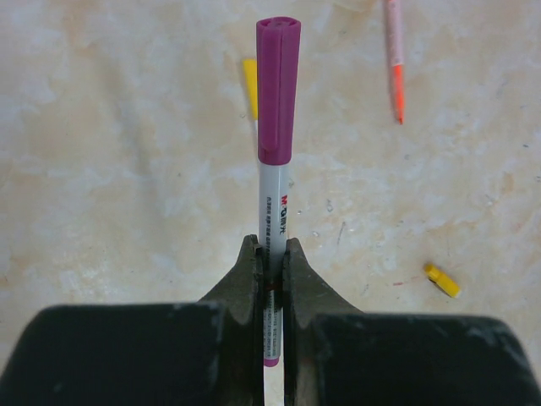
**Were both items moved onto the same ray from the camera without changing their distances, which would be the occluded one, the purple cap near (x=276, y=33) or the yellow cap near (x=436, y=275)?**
The yellow cap

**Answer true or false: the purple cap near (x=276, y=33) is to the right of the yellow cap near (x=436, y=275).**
False

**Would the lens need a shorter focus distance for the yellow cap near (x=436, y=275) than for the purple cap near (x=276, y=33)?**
No

